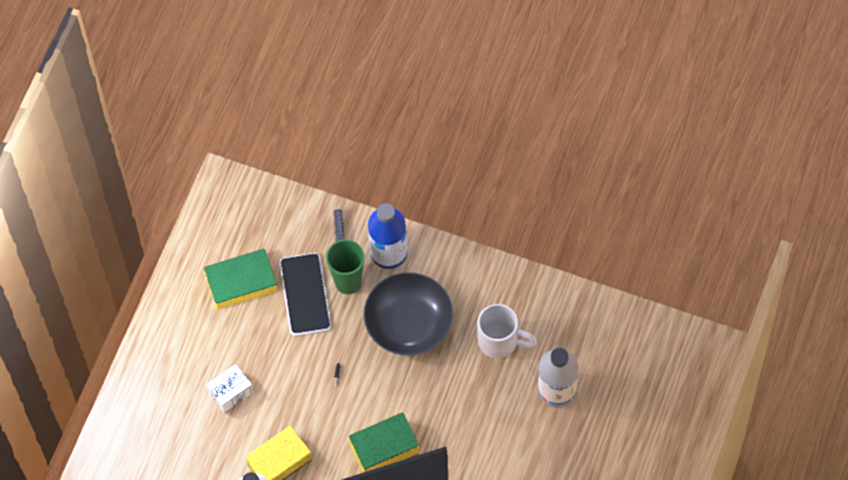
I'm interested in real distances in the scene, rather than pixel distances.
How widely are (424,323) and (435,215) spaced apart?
785 mm

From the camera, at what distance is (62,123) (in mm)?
4681

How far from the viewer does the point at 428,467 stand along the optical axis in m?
4.166

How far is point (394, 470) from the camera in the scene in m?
4.129

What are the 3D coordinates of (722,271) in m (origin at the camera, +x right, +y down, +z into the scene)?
(0.590, 0.062, 5.431)

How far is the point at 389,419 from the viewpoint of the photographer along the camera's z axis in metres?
4.625

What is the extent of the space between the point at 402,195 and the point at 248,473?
3.816 ft

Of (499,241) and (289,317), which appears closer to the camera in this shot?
(289,317)

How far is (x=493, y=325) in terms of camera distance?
4729 millimetres

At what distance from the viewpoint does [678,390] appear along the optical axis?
15.347 feet

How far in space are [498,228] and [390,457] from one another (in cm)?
98.4

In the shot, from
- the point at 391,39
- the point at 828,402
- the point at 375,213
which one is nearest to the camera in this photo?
the point at 375,213

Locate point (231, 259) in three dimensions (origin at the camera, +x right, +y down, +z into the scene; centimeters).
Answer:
(-33.4, 3.4, 476.0)

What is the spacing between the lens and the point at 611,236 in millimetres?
5467

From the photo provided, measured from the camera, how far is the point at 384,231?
4660 mm

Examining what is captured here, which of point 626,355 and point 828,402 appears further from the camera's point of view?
point 828,402

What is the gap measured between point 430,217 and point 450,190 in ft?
0.235
